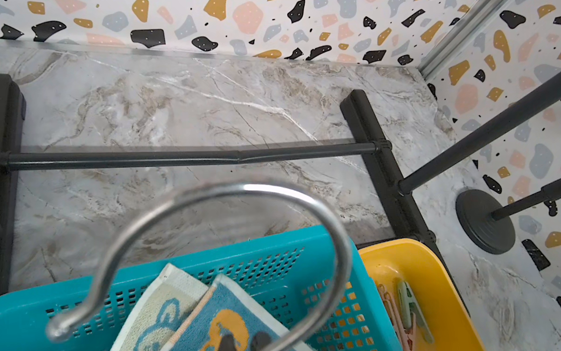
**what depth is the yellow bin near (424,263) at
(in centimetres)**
In this image, the depth of the yellow bin near (424,263) is roughly 45.9cm.

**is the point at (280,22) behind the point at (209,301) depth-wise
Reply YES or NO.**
YES

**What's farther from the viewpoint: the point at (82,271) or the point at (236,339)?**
Between the point at (82,271) and the point at (236,339), the greater distance from the camera belongs to the point at (82,271).

